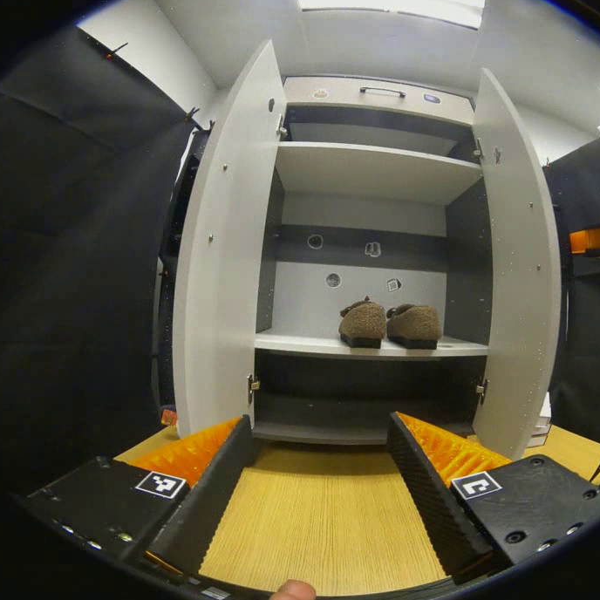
- Planning a pinch grasp on the fuzzy brown slipper at (x=364, y=315): how wide is it (cm)?
= 7.5
